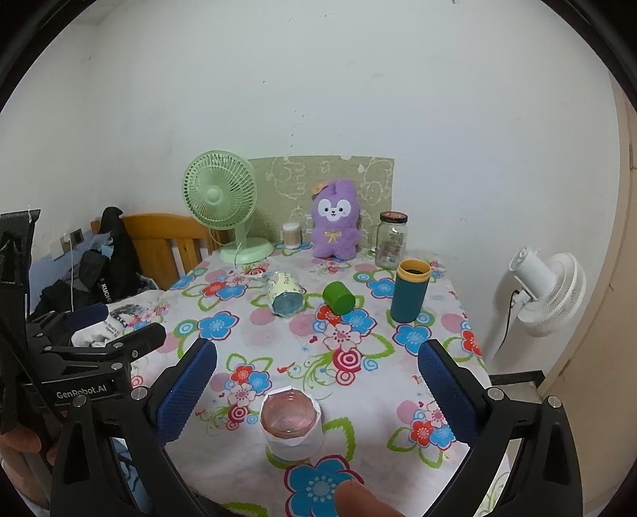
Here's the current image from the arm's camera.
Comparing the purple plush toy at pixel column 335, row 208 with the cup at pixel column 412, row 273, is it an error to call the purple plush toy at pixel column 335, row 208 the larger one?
no
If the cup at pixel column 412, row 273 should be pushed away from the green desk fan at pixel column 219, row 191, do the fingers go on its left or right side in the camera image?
left
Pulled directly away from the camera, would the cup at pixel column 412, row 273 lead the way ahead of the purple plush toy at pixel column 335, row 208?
no
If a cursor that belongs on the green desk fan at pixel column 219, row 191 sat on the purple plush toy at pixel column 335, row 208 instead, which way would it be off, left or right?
right
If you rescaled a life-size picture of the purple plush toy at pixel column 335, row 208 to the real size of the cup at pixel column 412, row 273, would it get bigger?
no
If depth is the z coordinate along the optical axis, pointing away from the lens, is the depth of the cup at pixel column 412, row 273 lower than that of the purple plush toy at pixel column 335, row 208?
yes
